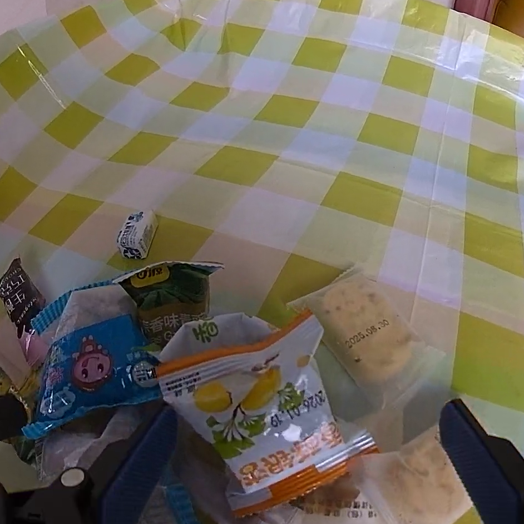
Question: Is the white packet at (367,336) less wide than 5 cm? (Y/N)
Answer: Y

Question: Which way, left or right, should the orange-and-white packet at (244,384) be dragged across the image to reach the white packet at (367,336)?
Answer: right

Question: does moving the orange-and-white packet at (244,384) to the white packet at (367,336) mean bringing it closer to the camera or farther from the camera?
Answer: farther

